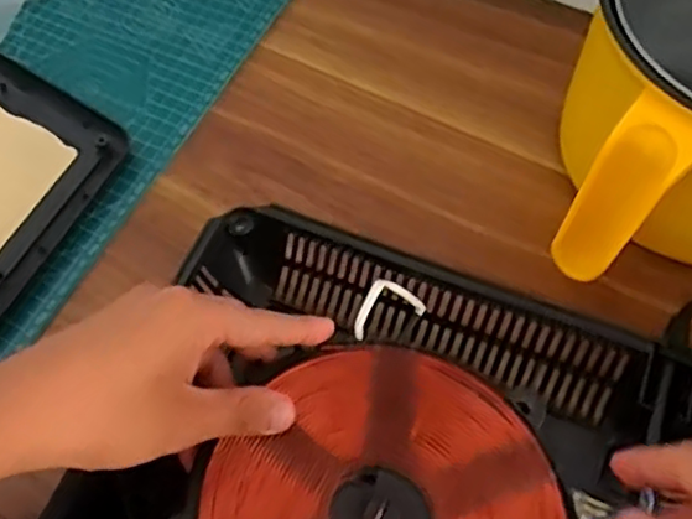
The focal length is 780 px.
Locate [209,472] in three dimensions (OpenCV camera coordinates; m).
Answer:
(-0.060, 0.092, 0.340)

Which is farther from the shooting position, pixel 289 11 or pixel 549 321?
pixel 289 11

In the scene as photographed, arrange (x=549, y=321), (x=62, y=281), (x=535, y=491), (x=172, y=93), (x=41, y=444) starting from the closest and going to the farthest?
(x=41, y=444)
(x=535, y=491)
(x=549, y=321)
(x=62, y=281)
(x=172, y=93)

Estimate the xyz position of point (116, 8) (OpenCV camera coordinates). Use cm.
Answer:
(-16.8, -18.5, 55.2)

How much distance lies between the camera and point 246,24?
1.782 ft

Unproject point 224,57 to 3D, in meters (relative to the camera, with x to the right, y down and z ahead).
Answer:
(-0.084, -0.139, 0.529)

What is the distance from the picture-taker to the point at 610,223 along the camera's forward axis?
0.392 meters

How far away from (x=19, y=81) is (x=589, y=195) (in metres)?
0.355

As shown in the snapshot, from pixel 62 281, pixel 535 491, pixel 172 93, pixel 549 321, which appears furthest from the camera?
pixel 172 93

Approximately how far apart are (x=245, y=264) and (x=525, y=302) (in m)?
0.143

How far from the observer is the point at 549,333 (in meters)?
0.399

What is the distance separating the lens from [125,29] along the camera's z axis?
1.767 feet

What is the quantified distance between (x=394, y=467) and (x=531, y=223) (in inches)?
7.44

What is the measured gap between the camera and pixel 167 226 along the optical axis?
46.5cm

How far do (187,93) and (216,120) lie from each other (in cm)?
3.0

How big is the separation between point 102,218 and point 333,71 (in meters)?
0.189

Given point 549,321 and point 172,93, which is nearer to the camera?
point 549,321

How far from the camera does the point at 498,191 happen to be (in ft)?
1.608

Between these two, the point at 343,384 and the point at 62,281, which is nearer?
the point at 343,384

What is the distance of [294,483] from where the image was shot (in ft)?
1.124

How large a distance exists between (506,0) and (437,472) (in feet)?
1.194

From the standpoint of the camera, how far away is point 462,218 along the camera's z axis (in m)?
0.482

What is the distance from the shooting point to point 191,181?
1.576 ft
